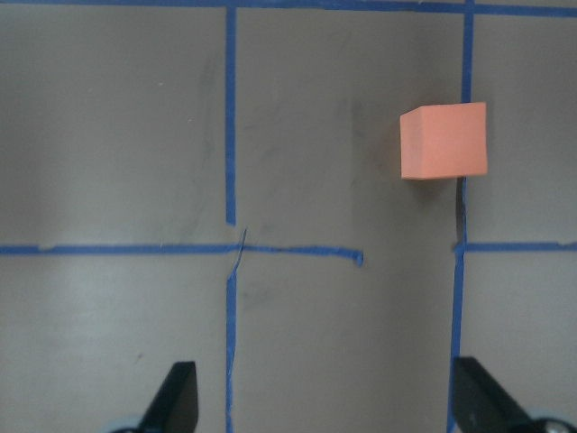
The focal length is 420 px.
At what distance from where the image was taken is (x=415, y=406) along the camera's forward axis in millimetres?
451

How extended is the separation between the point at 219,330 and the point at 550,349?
357 millimetres

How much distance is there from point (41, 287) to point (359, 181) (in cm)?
33.7

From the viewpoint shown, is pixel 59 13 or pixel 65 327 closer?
pixel 59 13

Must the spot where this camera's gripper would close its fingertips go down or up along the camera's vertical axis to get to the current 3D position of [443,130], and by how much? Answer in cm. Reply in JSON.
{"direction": "up", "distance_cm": 13.4}

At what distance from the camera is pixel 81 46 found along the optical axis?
1.306ft

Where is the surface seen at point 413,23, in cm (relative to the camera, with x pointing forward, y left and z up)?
(41.2, -12.2, 19.2)

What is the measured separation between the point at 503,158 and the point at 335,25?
217 millimetres

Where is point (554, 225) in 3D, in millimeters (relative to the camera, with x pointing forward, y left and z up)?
(439, -278, -7)

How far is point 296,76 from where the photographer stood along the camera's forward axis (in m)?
0.41

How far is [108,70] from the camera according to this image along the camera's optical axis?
0.40 meters

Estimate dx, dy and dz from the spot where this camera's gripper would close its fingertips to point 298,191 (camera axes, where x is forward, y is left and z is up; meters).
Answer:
(0.262, 0.003, 0.084)

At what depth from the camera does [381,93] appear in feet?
1.37

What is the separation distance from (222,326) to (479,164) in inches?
11.48

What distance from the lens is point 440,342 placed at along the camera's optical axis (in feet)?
1.46

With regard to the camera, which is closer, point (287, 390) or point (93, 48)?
point (93, 48)

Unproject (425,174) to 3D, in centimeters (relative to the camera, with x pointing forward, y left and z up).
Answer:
(36.7, -11.9, 3.8)

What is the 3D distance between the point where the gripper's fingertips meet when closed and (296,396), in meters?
0.31

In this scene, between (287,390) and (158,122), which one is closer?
(158,122)

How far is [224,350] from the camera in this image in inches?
17.10

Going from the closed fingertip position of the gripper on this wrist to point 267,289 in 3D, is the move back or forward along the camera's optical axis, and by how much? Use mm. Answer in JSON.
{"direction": "forward", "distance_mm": 270}

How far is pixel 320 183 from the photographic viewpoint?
42.3cm

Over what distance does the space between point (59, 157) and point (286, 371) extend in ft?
1.03

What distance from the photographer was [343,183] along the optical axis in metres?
0.42

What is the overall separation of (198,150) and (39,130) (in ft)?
0.51
